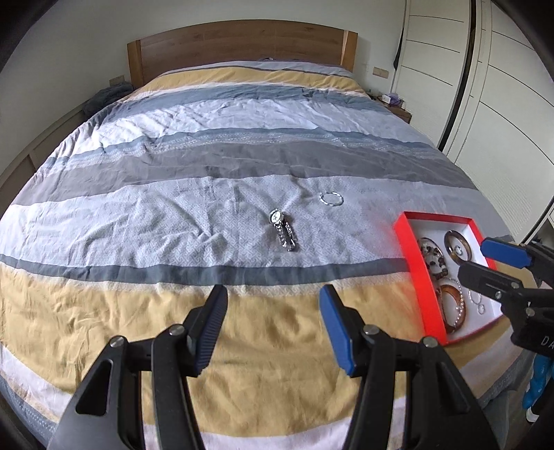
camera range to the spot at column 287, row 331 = 20.7 cm.
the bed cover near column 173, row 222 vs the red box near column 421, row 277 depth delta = 6.2 cm.
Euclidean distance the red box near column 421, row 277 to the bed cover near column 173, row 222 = 35.6 cm.
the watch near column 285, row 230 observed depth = 29.7 cm.
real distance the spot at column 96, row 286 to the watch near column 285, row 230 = 28.5 cm.
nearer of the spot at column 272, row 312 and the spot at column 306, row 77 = The spot at column 272, row 312.
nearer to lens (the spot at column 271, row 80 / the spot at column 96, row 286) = The spot at column 96, row 286.
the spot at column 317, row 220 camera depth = 31.1 cm.
